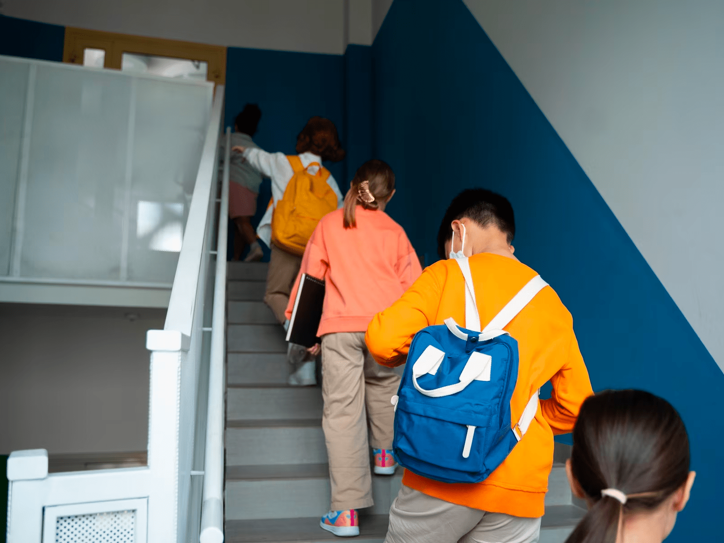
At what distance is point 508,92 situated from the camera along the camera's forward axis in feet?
10.7

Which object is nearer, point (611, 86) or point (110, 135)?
point (611, 86)

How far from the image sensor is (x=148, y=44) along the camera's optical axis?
597cm

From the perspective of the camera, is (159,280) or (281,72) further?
(281,72)

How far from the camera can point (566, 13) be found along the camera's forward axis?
8.92ft

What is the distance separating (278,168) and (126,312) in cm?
265

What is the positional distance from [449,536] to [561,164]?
1969 mm

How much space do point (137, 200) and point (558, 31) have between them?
8.81 ft

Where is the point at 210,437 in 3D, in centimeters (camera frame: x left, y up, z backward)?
(35, -38, -139)

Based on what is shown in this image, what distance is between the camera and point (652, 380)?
6.89 ft

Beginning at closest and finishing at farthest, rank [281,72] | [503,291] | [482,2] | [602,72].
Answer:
[503,291], [602,72], [482,2], [281,72]

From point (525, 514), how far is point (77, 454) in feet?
17.0

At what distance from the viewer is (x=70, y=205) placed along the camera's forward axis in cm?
381

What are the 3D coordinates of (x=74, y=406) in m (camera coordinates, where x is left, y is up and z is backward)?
(2.58, -1.21, -5.46)

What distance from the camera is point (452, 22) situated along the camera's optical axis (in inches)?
161

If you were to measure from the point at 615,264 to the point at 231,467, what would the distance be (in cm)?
169

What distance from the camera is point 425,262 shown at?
14.7 feet

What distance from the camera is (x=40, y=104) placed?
12.4ft

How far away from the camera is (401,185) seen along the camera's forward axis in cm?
520

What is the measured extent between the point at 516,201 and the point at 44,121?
2908 mm

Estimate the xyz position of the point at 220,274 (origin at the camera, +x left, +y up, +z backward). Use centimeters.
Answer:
(52, -1, -222)

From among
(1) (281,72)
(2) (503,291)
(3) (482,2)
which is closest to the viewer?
(2) (503,291)

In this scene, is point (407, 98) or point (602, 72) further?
point (407, 98)
